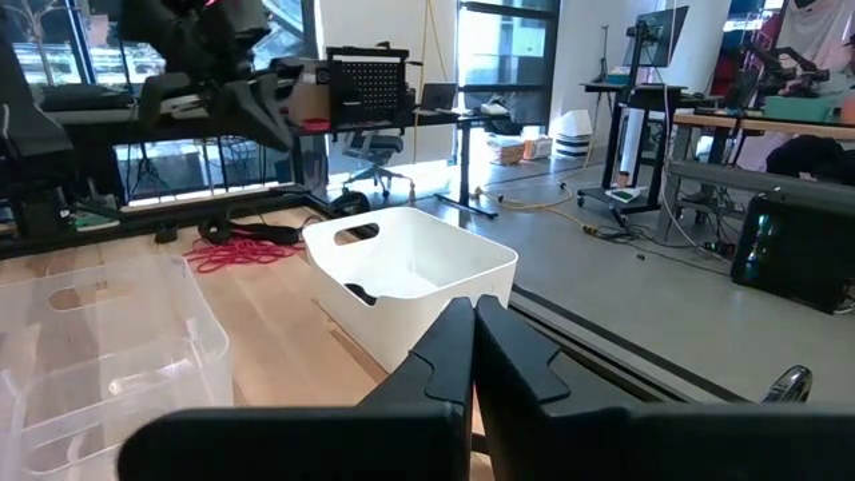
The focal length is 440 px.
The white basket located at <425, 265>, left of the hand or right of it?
Left.
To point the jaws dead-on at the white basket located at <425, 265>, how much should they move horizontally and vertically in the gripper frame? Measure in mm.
Left by 24 millimeters, then down by 147 millimeters.
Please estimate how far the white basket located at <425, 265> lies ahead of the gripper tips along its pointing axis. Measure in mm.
Approximately 374 millimeters.
